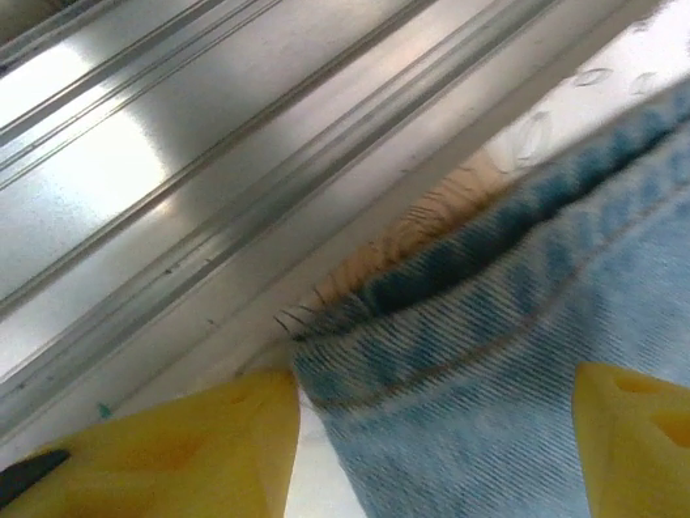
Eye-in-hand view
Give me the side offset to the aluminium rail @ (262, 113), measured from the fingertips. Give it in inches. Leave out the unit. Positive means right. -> -1.3
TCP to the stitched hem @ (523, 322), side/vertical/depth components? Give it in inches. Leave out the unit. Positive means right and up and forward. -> (0.7, 0.3, 0.4)
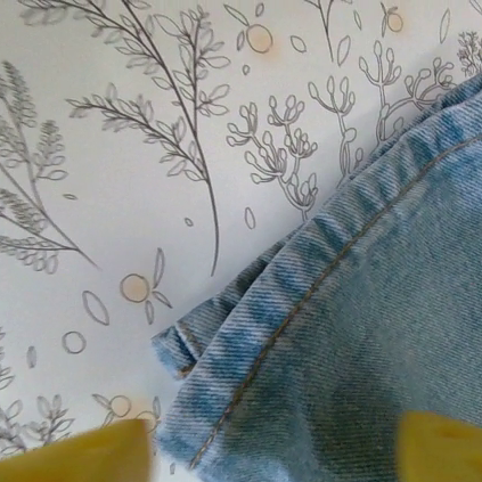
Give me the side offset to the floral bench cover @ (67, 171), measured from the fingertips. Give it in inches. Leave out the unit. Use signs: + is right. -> -2.3
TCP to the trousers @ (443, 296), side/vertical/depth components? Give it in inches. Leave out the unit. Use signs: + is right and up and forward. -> (2.3, 0.0, 2.4)
